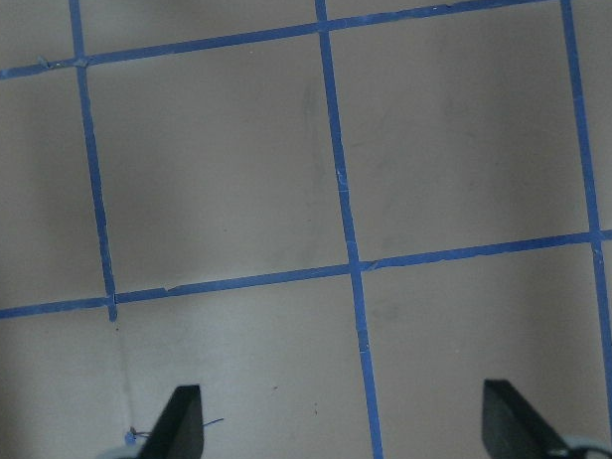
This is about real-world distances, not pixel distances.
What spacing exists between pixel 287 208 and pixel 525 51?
27.9cm

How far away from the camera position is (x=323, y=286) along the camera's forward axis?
463 millimetres

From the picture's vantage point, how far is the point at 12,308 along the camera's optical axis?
46.9 centimetres

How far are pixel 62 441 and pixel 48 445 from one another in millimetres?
16

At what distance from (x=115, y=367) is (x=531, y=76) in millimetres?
505

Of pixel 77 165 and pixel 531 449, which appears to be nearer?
pixel 531 449

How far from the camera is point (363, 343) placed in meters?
0.463

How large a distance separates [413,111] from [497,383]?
1.175 ft

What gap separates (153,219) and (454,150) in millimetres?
307

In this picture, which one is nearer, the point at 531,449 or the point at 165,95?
the point at 531,449

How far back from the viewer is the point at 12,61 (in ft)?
1.512

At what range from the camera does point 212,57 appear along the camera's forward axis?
457mm

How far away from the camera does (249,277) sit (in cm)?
46.4

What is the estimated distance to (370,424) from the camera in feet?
1.530

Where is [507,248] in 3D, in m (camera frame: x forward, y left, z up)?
(0.457, -0.199, -0.019)

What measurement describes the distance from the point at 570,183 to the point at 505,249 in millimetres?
91

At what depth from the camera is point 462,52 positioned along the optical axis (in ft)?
1.481

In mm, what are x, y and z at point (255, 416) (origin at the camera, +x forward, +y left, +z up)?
(468, 51, -189)

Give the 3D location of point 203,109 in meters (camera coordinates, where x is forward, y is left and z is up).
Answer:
(0.459, 0.102, 0.119)

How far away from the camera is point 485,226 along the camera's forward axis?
1.499ft
